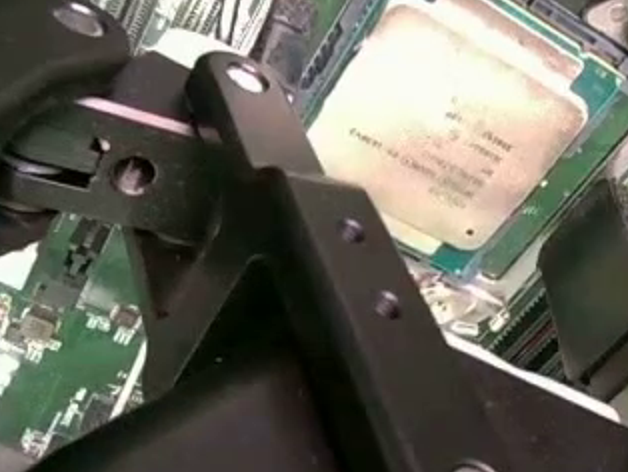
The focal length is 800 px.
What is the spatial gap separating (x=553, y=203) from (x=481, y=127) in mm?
28

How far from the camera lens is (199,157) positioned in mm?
110

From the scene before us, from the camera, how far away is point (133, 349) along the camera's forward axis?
0.638 feet

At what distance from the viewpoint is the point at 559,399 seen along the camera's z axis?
0.301ft

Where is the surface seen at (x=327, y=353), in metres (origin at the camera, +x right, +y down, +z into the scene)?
(0.001, 0.011, 0.077)

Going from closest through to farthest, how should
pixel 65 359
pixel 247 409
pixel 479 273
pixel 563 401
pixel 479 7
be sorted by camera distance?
1. pixel 247 409
2. pixel 563 401
3. pixel 479 7
4. pixel 479 273
5. pixel 65 359

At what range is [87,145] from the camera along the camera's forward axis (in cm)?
10.4

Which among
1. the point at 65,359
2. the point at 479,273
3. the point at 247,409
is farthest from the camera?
the point at 65,359

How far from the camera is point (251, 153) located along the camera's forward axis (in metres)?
0.10

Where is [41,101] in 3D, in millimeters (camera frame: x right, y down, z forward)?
(-31, -15, 95)

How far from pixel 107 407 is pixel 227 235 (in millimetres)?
120

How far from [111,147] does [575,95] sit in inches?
3.17

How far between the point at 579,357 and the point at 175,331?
6.8 centimetres

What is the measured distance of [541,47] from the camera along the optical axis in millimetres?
135

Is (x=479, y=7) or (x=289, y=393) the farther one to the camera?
(x=479, y=7)

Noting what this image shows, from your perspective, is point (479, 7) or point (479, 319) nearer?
point (479, 7)

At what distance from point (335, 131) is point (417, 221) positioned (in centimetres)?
2.5

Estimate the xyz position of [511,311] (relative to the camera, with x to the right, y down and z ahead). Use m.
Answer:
(0.045, 0.017, 0.176)

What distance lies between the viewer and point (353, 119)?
0.14m

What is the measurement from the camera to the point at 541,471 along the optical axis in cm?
8.1

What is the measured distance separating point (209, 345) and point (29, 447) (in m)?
0.14

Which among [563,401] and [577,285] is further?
[577,285]

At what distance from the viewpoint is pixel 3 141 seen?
0.09 metres
